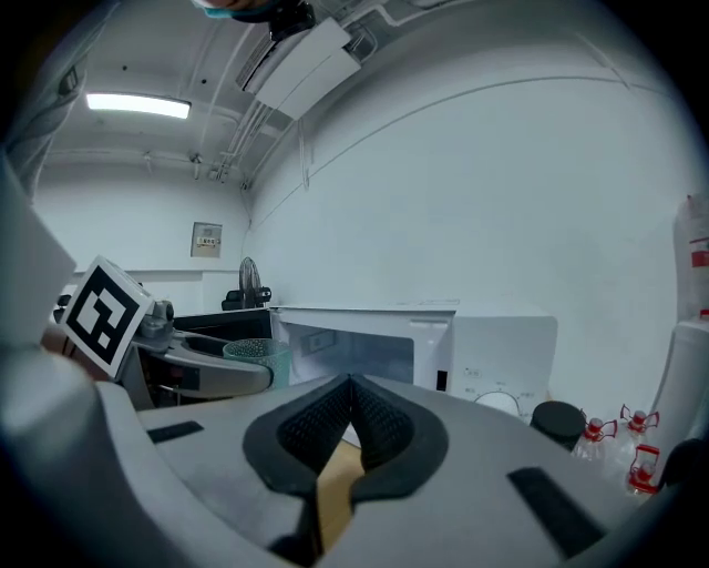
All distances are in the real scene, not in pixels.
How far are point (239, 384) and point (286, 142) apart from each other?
2.67 metres

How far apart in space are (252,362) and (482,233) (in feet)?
2.79

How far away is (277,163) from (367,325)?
8.558 ft

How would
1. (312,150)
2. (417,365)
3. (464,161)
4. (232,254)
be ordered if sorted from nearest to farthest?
(417,365)
(464,161)
(312,150)
(232,254)

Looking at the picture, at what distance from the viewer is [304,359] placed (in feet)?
1.31

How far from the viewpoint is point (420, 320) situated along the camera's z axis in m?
0.16

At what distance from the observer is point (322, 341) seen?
46.2 centimetres

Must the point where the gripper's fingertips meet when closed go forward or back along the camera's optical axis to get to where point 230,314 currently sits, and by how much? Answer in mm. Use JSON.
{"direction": "forward", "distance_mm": 163}

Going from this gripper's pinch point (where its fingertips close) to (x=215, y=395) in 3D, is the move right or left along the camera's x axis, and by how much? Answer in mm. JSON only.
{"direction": "left", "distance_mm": 102}

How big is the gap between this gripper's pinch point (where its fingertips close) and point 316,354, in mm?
368

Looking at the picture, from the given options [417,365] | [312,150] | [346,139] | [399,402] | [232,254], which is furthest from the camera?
[232,254]

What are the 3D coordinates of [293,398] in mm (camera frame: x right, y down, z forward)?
(-30, 54, 71)

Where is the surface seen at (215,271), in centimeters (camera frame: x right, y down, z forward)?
(-213.8, -27.4, 214.9)

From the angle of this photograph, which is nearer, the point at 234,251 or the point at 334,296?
the point at 334,296

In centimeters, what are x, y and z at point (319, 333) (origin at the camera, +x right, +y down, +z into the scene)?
(-9.6, 12.4, 45.5)

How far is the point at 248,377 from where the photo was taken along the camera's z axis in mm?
118

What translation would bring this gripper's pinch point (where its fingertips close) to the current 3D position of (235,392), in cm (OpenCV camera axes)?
(-9.0, 3.2, 0.1)

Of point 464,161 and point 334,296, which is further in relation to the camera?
point 334,296

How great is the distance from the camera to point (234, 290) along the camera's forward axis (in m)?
2.36

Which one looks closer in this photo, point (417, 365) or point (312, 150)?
point (417, 365)

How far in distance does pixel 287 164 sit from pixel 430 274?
2.04m

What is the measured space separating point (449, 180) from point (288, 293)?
1.57 metres

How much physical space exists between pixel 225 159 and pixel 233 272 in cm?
175.9

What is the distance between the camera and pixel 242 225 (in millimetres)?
2420

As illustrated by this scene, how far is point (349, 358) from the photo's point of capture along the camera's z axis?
1.670 ft

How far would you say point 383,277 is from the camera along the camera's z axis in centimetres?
92.1

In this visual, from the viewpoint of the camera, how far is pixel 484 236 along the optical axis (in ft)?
1.94
